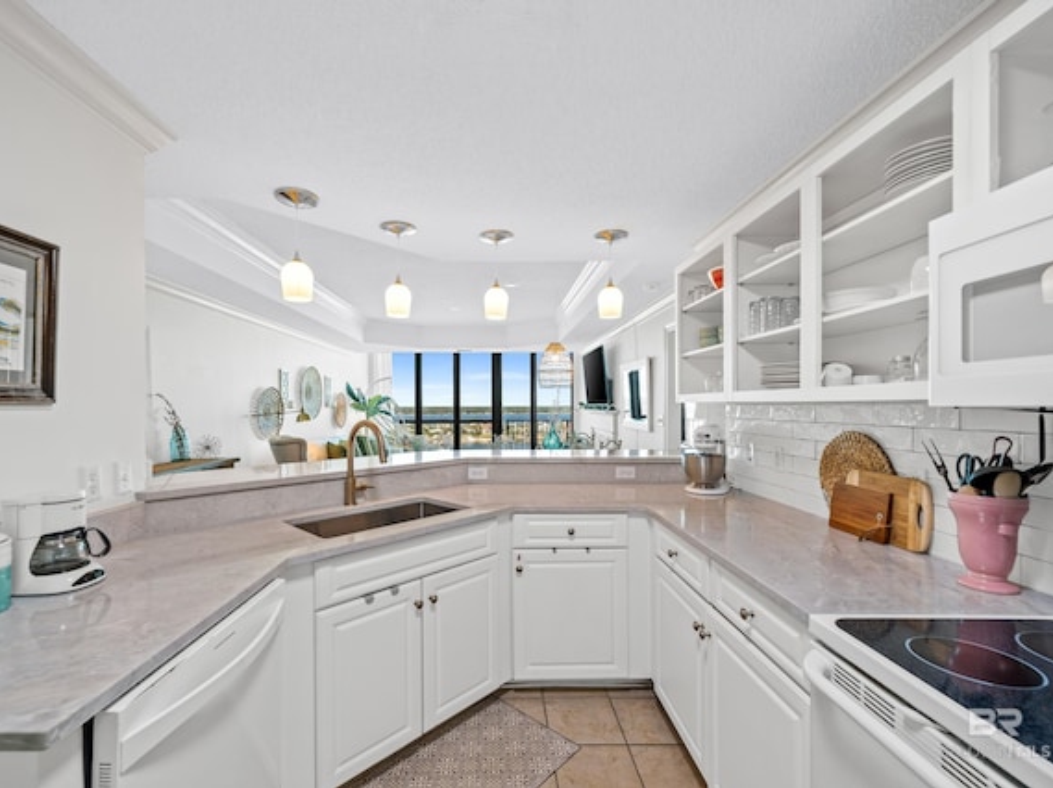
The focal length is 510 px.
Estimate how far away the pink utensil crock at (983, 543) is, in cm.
125.5
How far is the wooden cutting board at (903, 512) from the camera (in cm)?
157.9
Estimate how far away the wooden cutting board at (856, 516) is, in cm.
173.1
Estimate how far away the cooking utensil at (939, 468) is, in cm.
153.8
